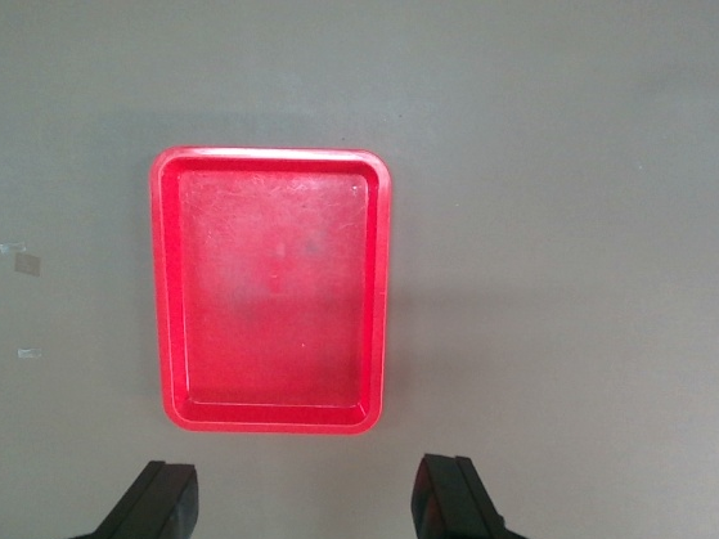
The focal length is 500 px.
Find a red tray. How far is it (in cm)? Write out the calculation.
Pixel: (270, 238)
Edges: (265, 432), (271, 149)
Apparent size = sqrt((271 - 265)**2 + (432 - 149)**2) = 283 px
Actual size ~ 33.1 cm
Distance = focal length * actual size / apparent size = 500 * 33.1 / 283 = 58.5 cm
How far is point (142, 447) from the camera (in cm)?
64.5
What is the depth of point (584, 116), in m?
0.551
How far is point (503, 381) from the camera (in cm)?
62.1
